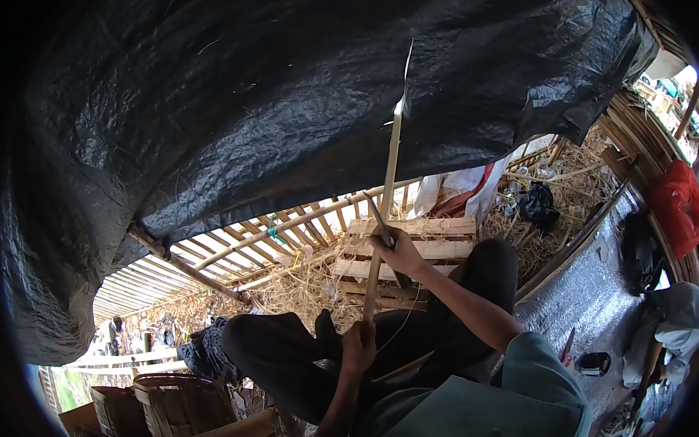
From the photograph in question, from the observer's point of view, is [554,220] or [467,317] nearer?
[467,317]

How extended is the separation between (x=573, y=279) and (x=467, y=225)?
545 millimetres

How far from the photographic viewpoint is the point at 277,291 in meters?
1.329

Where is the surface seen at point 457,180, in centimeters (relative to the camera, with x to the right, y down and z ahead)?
(52.7, -18.7, 107.1)

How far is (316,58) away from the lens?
1.541ft

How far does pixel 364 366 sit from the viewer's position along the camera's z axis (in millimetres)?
379

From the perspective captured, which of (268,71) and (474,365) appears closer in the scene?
(474,365)

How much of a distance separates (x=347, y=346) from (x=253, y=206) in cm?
63.3

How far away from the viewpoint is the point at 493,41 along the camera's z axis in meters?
0.392

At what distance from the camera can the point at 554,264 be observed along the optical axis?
2.019 feet

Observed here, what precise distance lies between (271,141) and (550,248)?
163.9 cm

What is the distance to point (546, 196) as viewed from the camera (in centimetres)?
120.9

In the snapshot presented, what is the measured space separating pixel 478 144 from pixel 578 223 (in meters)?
1.277

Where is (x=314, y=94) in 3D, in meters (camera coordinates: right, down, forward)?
(-0.093, -0.318, 0.546)

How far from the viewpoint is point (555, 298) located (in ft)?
1.741

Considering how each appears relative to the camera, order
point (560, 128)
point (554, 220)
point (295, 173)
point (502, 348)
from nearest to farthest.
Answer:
point (502, 348), point (295, 173), point (560, 128), point (554, 220)

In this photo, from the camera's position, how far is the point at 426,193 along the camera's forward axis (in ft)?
3.802

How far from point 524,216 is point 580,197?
0.720m

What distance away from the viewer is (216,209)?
74.1 cm

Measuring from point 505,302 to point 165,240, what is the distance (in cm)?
121.5

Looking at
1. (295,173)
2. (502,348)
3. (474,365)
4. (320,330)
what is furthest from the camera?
(320,330)

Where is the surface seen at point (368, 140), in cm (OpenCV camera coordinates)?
(5.7, -23.6, 68.8)

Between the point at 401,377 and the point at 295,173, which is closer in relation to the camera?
the point at 401,377
